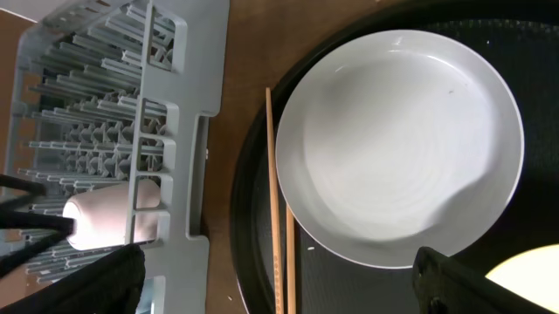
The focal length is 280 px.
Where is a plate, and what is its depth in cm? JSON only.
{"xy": [400, 139], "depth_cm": 23.2}
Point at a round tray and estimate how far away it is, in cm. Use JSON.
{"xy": [507, 29], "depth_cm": 19.6}
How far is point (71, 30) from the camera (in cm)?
49.0
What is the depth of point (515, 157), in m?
0.17
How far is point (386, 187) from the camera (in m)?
0.24
